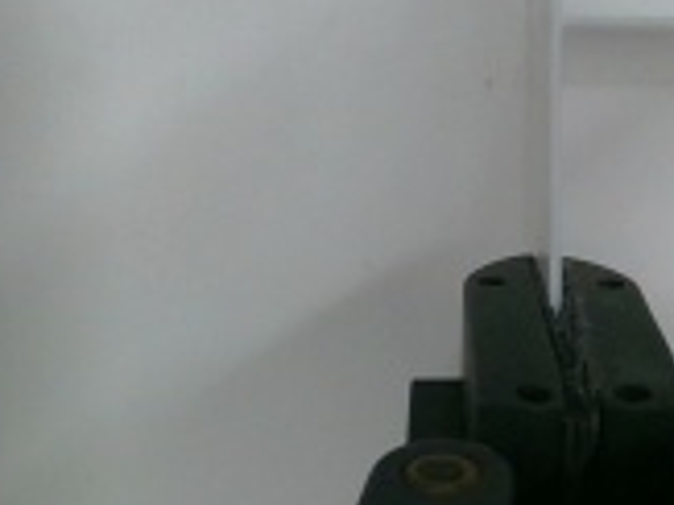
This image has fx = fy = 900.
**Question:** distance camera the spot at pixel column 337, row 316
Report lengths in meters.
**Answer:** 0.201 m

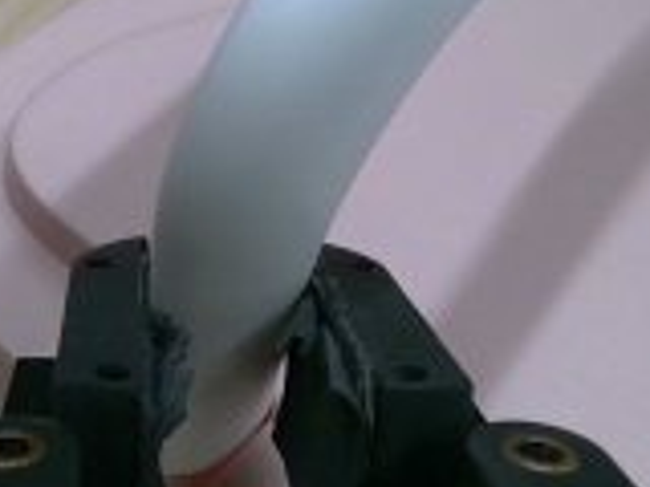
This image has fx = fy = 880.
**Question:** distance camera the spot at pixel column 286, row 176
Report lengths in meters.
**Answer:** 0.085 m

